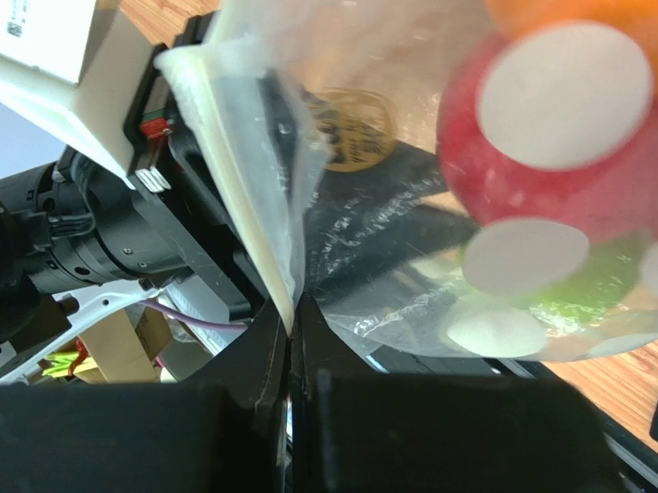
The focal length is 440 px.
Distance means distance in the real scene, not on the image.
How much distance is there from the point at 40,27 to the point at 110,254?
8.9 cm

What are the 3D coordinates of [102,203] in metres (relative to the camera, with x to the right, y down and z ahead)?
(-0.086, -0.016, 0.160)

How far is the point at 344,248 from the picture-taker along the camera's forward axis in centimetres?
15.8

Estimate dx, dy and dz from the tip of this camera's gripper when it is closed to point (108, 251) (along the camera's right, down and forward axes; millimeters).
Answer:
(-74, -15, 20)

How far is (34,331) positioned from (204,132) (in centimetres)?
15.0

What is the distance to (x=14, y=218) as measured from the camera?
164 millimetres

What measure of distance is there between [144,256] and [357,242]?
0.085 meters

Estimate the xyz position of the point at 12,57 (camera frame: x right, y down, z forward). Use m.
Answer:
(-0.083, -0.050, 0.108)

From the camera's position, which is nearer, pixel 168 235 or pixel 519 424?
pixel 519 424

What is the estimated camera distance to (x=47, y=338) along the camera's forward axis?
0.662 ft

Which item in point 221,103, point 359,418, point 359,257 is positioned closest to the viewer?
point 359,418

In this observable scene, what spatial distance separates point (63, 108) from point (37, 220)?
7.3cm

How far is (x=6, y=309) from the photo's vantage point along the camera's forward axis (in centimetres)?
16.9

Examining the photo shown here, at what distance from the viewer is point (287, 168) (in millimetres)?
135

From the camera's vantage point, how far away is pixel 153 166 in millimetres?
130

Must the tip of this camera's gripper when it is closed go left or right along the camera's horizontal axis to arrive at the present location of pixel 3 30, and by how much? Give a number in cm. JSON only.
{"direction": "left", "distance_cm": 6.8}

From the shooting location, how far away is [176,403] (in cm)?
3.2

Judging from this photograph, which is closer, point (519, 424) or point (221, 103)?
point (519, 424)

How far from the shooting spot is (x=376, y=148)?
163 mm

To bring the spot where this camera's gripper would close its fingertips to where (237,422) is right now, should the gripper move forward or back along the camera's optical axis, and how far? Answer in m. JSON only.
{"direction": "back", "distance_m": 0.106}

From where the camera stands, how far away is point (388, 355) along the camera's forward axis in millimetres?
471

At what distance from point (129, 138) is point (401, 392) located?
0.424 feet

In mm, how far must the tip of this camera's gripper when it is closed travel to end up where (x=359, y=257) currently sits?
31

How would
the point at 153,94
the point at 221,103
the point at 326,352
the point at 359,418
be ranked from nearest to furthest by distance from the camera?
the point at 359,418 < the point at 326,352 < the point at 221,103 < the point at 153,94

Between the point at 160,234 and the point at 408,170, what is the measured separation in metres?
0.092

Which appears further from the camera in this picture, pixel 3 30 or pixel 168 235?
pixel 168 235

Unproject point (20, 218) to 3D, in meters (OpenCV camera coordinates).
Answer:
(-0.123, -0.011, 0.165)
